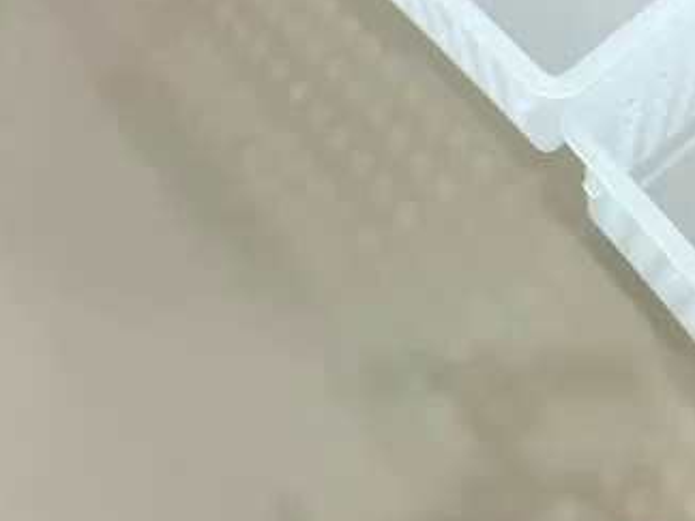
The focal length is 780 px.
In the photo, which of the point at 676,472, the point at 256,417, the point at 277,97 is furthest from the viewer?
the point at 277,97

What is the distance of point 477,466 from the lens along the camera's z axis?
0.24 meters

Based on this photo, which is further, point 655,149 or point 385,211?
point 385,211

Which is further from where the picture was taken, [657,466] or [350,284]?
[350,284]

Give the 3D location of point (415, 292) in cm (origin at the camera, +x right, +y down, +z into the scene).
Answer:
(2.2, 1.0, 25.3)

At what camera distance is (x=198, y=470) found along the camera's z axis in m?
0.25

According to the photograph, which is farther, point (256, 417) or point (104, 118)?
point (104, 118)

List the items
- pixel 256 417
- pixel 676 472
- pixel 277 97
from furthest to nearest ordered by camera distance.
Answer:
1. pixel 277 97
2. pixel 256 417
3. pixel 676 472

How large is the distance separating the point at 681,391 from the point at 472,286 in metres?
0.07

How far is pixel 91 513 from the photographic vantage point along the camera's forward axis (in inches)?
10.20

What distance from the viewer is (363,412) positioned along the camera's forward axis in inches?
9.74

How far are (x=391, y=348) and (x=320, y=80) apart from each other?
0.10 metres

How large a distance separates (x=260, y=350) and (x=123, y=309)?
55 millimetres

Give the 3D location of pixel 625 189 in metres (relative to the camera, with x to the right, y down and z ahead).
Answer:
(0.064, -0.017, 0.172)

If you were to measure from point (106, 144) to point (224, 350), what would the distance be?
95 mm

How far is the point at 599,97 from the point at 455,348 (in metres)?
0.10

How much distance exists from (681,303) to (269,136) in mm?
150

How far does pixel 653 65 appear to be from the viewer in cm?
18.9

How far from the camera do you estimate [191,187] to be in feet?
0.91

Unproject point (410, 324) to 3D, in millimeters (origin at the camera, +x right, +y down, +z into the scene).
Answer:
(21, 21, 251)

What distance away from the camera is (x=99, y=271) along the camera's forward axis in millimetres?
278

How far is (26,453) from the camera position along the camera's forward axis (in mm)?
269

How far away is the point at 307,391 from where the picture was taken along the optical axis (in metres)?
0.25
